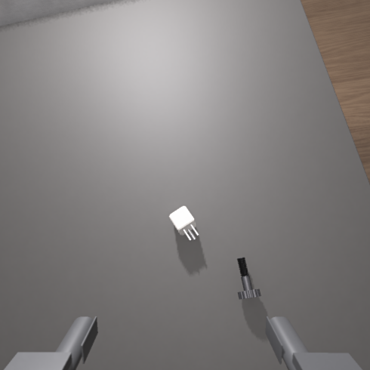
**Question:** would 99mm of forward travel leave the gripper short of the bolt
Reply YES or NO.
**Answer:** YES

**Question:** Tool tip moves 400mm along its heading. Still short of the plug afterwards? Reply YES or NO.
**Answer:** NO

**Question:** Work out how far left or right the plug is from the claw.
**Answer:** 5mm right, approximately.

